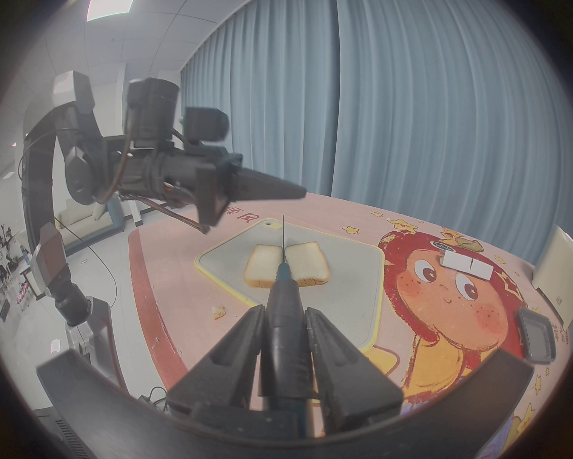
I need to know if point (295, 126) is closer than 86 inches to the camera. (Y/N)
Y

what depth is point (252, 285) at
6.9 inches

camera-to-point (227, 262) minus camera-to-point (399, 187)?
-21.1 inches

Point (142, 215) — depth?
95.0 inches

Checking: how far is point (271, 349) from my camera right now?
2.4 inches

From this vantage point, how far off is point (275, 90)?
39.6 inches

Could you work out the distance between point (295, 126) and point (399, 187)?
32.8 inches

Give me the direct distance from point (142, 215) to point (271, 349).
146.4 inches

